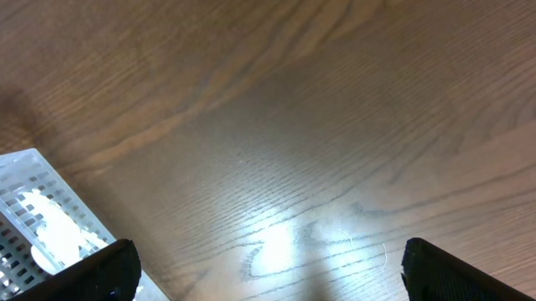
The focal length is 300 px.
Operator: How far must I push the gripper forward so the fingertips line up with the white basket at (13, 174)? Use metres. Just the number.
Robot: 0.210
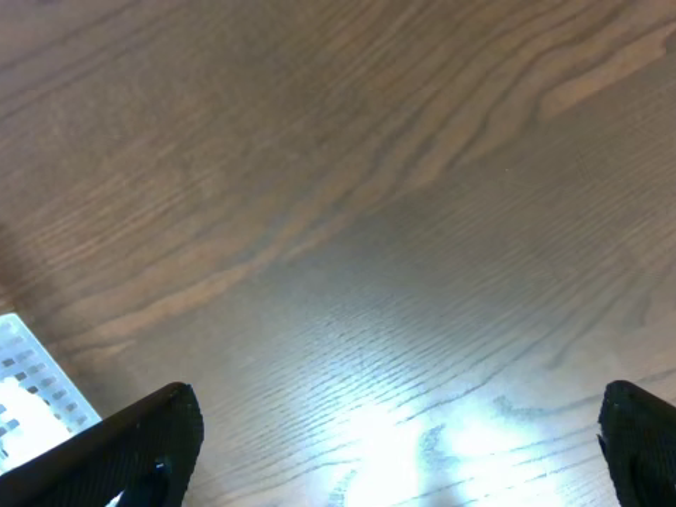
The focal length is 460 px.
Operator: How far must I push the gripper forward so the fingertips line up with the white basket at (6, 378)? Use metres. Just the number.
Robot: 0.188
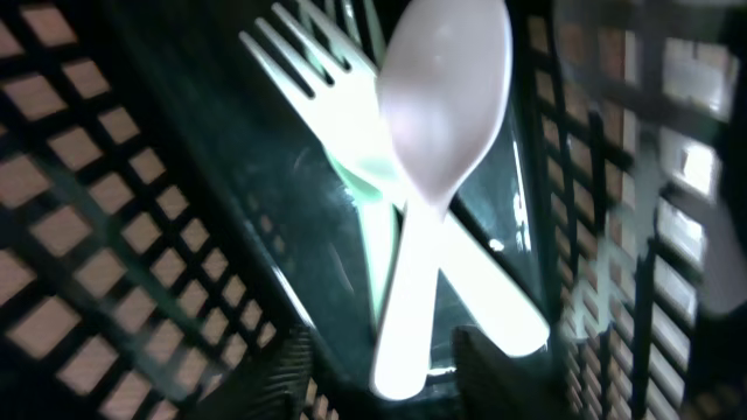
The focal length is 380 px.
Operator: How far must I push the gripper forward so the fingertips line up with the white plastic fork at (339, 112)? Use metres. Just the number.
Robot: 0.040
